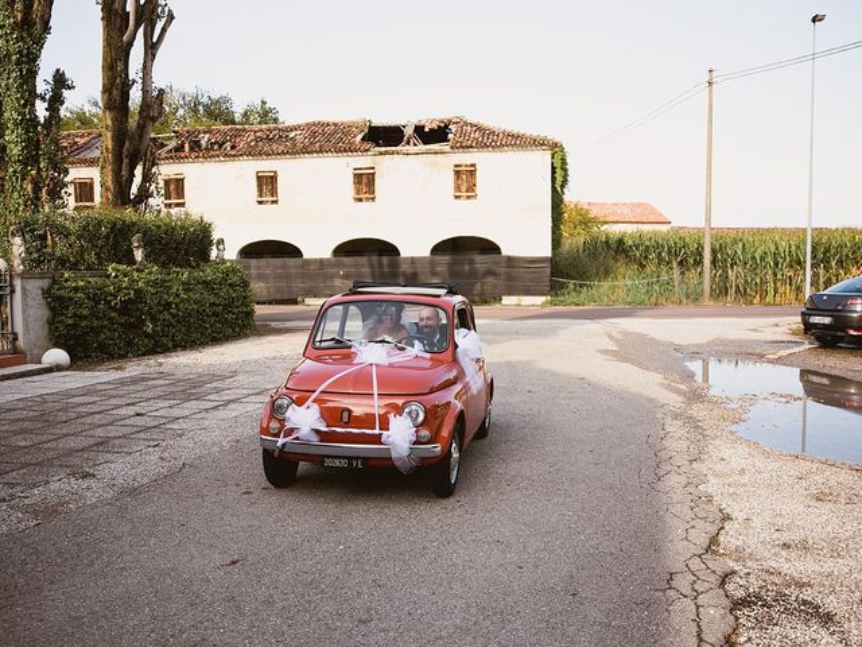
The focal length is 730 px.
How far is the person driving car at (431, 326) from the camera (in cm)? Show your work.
Opposite edges: (430, 306), (432, 350)
True size: about 38.8 cm
Size in the image = sqrt((432 - 430)^2 + (350 - 306)^2) = 44 px
Distance = focal length * true size / size in the image = 730 * 38.8 / 44 = 643.7 cm
